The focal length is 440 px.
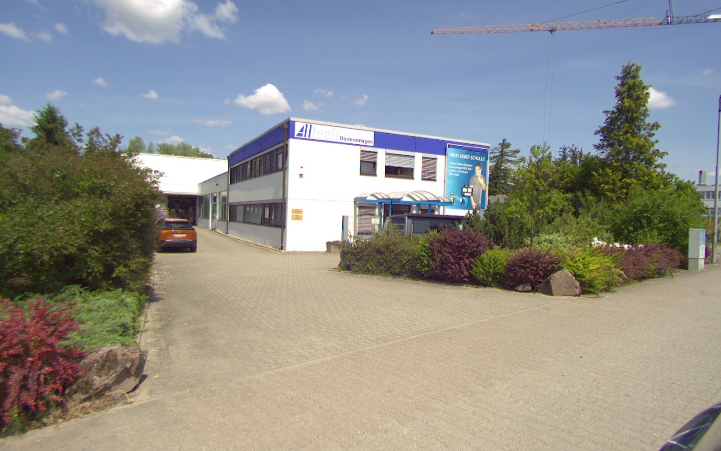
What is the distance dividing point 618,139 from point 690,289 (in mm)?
13838

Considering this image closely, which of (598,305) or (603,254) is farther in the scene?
(603,254)

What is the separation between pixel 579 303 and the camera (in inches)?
326

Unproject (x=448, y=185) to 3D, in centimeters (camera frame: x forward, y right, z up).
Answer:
(2596, 506, 224)

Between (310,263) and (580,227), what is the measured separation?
9.70 meters

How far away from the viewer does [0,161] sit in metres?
5.27

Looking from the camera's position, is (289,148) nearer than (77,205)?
No

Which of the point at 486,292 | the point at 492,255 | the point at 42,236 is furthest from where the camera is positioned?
the point at 492,255

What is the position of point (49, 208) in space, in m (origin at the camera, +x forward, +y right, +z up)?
(5.54, -4.15, 0.21)

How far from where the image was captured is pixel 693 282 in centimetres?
1164

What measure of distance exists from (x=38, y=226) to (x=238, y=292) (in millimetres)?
4139

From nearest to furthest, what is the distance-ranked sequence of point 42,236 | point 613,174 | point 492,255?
point 42,236
point 492,255
point 613,174

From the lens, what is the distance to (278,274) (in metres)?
12.3

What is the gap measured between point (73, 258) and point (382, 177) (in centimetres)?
1905

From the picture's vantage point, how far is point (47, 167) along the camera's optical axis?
5655 millimetres

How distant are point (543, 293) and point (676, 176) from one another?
1822cm

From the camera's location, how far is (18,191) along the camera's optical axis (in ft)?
18.1

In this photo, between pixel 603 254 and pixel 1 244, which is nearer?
pixel 1 244

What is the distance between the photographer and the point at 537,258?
993 cm

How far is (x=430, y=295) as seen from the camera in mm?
9090

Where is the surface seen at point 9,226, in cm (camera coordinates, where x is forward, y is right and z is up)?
(509, -433, -1)

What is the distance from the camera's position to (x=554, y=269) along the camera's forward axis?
1051 cm

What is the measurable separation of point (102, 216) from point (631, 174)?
22198 mm
